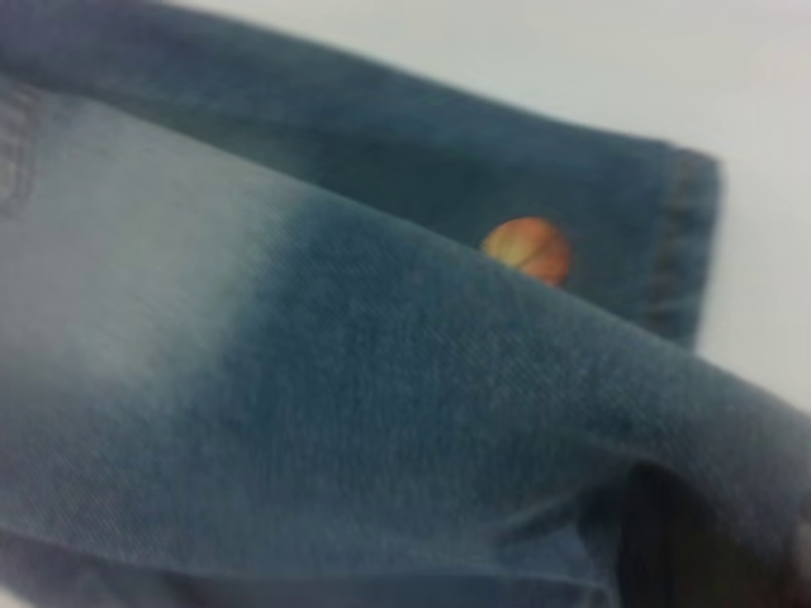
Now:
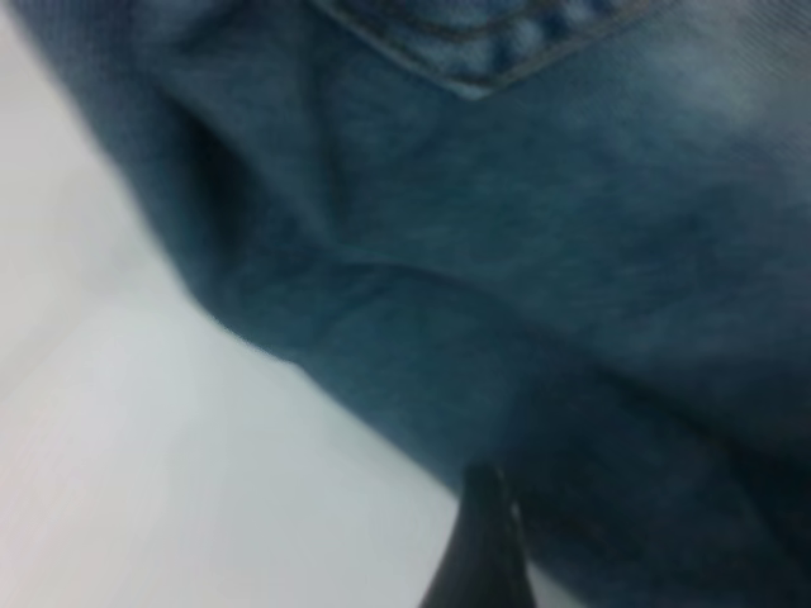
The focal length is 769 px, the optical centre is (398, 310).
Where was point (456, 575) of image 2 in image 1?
on the gripper
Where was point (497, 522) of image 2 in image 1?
on the gripper
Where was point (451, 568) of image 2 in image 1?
on the gripper
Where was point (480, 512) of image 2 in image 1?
on the gripper
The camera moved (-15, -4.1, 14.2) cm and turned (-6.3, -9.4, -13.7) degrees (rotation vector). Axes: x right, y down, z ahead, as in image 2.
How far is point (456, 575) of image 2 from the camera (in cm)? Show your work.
Match in image 1: it moves with the camera, so can't triangulate
Estimated depth ≈ 9.1 cm
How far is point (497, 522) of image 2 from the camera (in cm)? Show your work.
Match in image 1: it moves with the camera, so can't triangulate
Estimated depth ≈ 10.4 cm
